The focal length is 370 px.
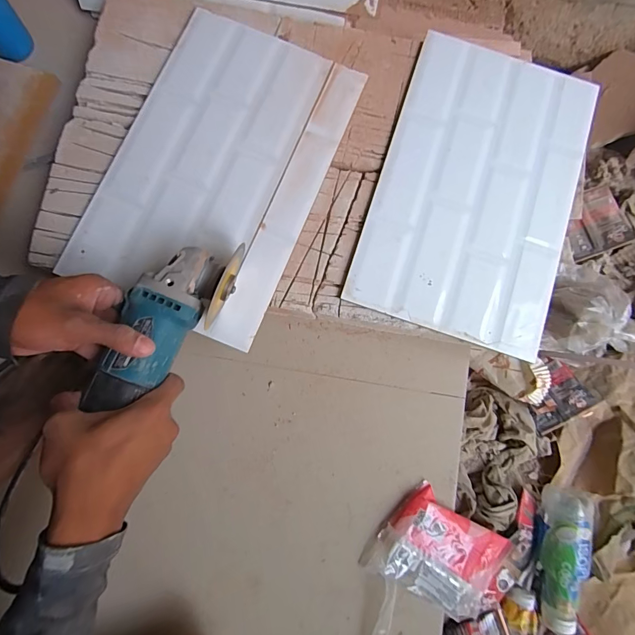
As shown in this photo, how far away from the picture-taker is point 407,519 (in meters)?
0.48

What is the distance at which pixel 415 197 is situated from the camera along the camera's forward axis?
46.8 centimetres

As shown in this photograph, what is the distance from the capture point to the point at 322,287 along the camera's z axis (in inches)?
18.04

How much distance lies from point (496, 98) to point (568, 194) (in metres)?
0.16

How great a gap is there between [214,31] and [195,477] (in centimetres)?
58.2

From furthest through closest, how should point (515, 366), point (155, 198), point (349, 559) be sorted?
point (515, 366) → point (349, 559) → point (155, 198)

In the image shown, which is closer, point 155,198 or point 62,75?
point 155,198

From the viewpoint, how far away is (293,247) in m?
0.46

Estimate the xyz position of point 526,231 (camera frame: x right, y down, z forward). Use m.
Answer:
(0.264, -0.109, 0.466)

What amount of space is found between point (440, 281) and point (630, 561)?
0.47 metres

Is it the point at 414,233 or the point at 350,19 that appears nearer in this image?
the point at 414,233

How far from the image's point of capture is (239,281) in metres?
0.44

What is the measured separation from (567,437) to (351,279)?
418 mm

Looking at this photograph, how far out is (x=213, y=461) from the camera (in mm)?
500

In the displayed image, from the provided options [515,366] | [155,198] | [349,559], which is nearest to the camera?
[155,198]

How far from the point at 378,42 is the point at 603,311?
478 mm

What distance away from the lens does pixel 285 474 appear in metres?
0.51

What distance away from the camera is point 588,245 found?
1.898 feet

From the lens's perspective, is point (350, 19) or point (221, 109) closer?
point (221, 109)

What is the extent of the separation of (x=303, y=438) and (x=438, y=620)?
0.28 m

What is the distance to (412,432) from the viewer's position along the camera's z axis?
51.6 cm

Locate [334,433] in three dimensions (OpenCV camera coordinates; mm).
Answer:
(23, 157, 510)

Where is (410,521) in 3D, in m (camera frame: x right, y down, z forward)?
(0.119, 0.261, 0.482)
